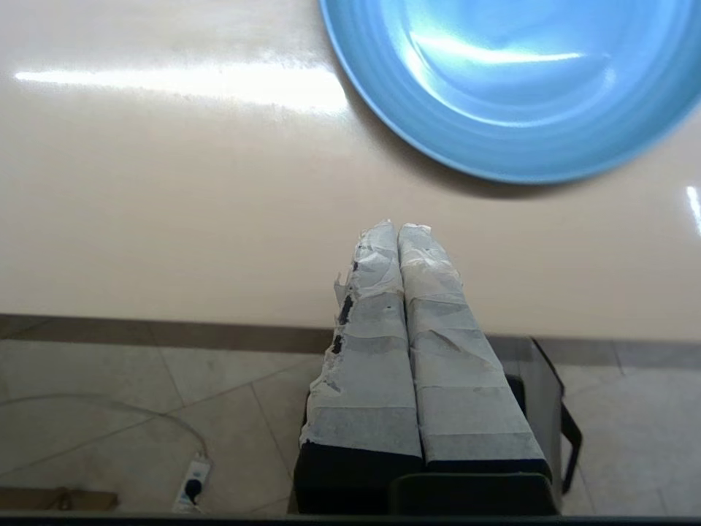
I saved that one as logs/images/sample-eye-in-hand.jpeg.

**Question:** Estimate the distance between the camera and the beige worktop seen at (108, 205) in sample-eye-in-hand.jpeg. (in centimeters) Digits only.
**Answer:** 25.2

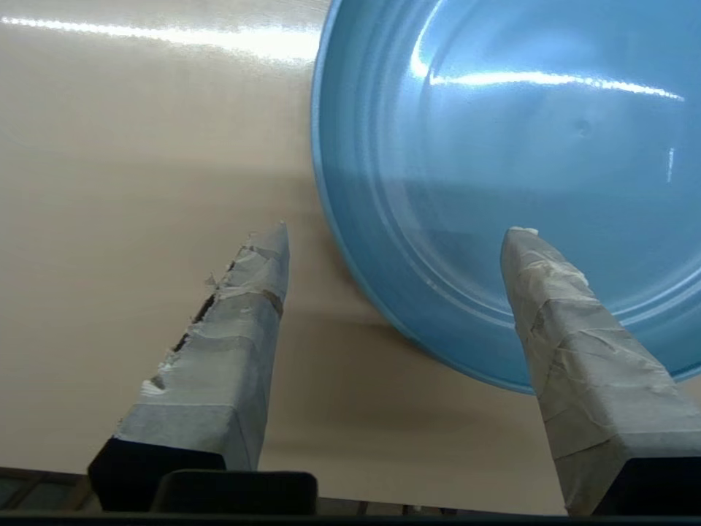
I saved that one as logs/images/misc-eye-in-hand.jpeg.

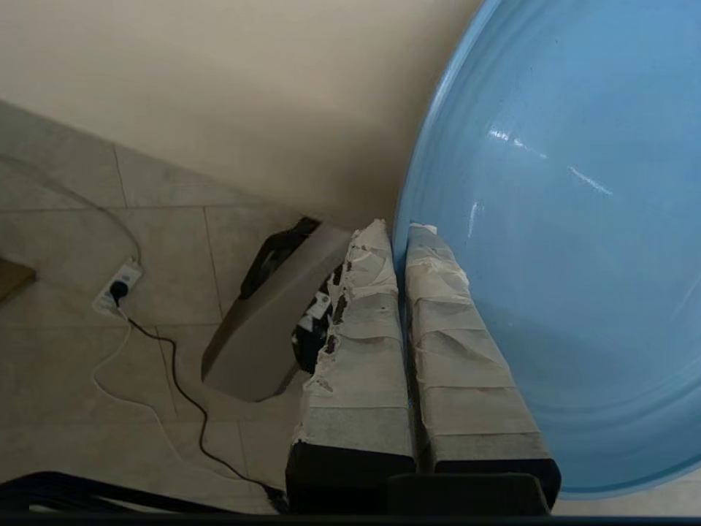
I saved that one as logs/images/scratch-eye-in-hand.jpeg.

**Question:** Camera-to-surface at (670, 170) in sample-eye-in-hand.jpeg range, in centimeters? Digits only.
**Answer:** 24.4

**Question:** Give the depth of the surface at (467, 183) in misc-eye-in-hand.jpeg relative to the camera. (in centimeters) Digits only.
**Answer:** 18.3

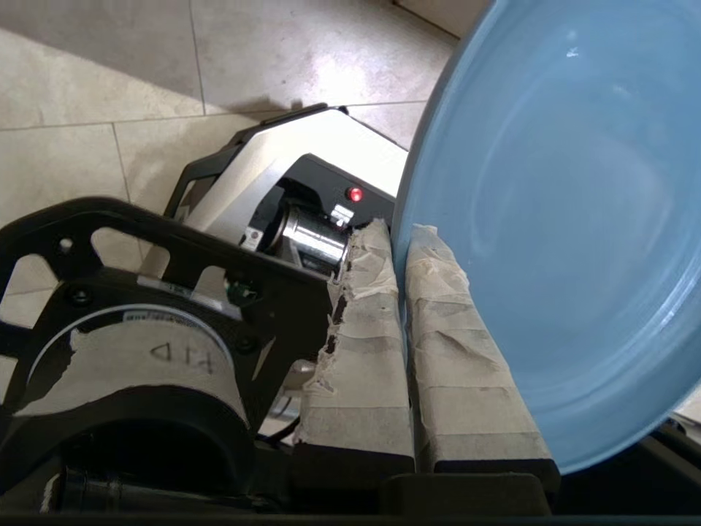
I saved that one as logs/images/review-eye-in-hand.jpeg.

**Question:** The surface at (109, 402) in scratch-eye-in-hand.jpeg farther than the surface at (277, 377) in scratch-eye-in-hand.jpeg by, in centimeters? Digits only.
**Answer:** 34.8

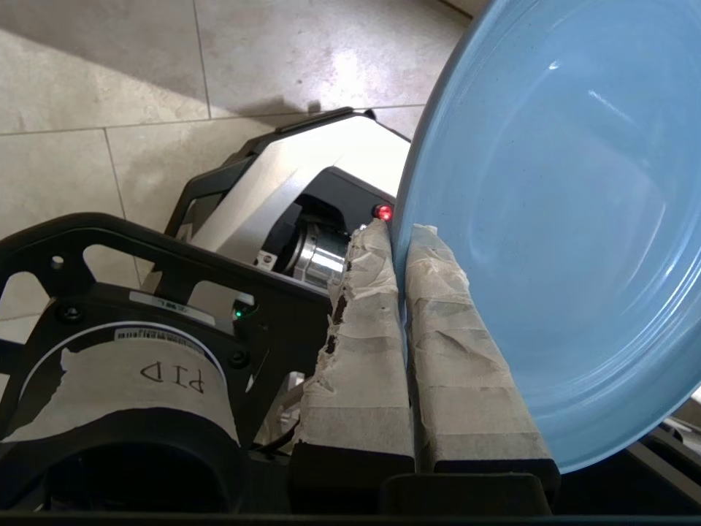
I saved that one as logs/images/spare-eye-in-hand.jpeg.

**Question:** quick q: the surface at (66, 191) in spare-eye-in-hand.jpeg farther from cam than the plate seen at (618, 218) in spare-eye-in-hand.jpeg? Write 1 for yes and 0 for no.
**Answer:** 1

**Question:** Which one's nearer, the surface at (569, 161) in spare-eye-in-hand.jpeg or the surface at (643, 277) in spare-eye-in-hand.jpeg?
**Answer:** surface at (569, 161) in spare-eye-in-hand.jpeg

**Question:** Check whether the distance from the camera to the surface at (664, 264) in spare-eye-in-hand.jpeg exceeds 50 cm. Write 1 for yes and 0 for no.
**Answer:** 0

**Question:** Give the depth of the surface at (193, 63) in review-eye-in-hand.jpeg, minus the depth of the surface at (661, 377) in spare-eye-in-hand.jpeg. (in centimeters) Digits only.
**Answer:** 74.6

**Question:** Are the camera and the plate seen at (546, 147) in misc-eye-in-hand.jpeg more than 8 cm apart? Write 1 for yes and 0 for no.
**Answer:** 1

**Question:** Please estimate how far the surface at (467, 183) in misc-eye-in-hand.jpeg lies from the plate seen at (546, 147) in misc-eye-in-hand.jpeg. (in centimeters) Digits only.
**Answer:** 3.2

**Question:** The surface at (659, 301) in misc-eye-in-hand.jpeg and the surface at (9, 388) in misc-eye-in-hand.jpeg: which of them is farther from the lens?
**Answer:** surface at (9, 388) in misc-eye-in-hand.jpeg

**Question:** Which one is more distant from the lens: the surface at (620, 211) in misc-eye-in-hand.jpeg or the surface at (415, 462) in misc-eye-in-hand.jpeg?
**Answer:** surface at (415, 462) in misc-eye-in-hand.jpeg

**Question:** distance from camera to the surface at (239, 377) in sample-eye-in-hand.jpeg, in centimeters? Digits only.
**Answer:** 120.0

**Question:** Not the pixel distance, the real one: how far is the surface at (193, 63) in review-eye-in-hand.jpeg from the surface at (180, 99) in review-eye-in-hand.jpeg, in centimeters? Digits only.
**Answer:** 7.5

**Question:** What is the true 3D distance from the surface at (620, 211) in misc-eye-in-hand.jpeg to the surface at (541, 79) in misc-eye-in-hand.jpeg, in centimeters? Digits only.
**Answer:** 6.0

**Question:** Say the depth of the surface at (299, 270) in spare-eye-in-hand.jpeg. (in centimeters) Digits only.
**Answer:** 81.0

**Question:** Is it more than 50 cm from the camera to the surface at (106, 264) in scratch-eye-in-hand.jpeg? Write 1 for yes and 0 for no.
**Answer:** 1

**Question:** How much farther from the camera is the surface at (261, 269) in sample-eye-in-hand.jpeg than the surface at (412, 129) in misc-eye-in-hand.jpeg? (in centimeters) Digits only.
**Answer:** 7.6

